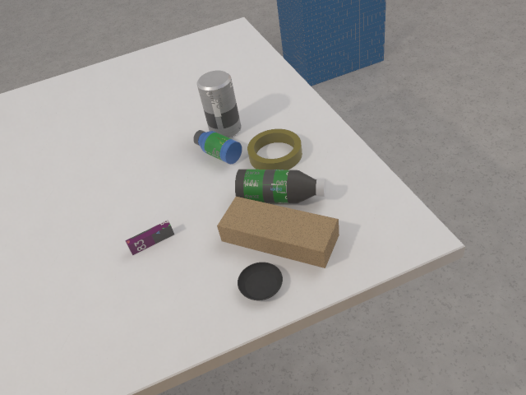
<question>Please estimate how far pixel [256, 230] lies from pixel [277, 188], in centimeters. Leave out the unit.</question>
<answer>8.9</answer>
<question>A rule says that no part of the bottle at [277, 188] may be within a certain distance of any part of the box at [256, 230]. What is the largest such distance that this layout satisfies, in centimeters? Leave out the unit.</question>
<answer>0.9</answer>
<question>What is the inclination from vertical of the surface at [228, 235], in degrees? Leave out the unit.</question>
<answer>0</answer>
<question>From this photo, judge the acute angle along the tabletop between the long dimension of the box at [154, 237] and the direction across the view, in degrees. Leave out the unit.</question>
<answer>29</answer>
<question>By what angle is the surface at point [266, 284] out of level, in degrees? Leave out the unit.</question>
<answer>0</answer>
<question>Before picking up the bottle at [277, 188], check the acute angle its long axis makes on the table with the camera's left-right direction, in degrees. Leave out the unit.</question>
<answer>10</answer>
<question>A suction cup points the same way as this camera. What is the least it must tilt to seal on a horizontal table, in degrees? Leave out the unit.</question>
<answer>46</answer>
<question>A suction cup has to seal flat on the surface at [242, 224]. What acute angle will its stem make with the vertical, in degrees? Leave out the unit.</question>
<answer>0</answer>
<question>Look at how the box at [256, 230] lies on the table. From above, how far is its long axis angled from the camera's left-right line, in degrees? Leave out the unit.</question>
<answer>24</answer>
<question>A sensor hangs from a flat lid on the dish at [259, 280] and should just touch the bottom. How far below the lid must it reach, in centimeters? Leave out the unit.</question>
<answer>1.0</answer>
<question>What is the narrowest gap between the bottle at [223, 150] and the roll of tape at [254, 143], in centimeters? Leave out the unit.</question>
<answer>1.2</answer>
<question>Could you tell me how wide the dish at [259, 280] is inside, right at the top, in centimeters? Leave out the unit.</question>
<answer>6.5</answer>
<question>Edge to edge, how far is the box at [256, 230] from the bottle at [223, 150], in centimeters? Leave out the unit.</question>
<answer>11.8</answer>
